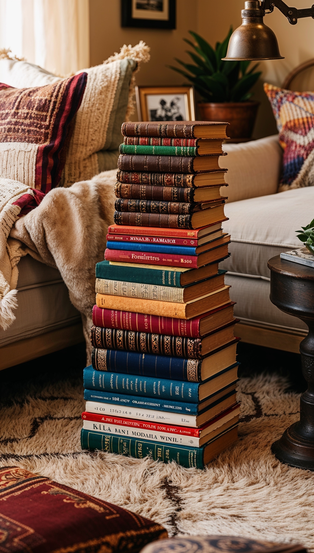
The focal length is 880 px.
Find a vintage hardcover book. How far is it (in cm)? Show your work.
Position in the image: (162, 427)
Edge pixels: (84, 425), (232, 425)
Span in pixels = 232 - 84 = 148 px
Physical span ~ 29.9 cm
Depth = focal length * physical span / span in pixels = 880 * 29.9 / 148 = 177.8 cm
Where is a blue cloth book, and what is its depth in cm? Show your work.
Position in the image: (157, 384)
Edge pixels: (84, 383), (234, 381)
Span in pixels = sqrt((234 - 84)**2 + (383 - 381)**2) = 150 px
Physical span ~ 29.9 cm
Depth = focal length * physical span / span in pixels = 880 * 29.9 / 150 = 175.4 cm
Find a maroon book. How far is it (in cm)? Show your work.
Position in the image: (163, 322)
Edge pixels: (93, 321), (231, 321)
Span in pixels = 231 - 93 = 138 px
Physical span ~ 27.6 cm
Depth = focal length * physical span / span in pixels = 880 * 27.6 / 138 = 176.0 cm
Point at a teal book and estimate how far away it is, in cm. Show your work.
Position in the image: (159, 448)
Edge pixels: (80, 443), (231, 444)
Span in pixels = sqrt((231 - 80)**2 + (444 - 443)**2) = 151 px
Physical span ~ 30.3 cm
Depth = focal length * physical span / span in pixels = 880 * 30.3 / 151 = 176.6 cm
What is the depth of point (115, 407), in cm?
179.7
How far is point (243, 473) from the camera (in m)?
1.725
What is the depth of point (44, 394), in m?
2.108
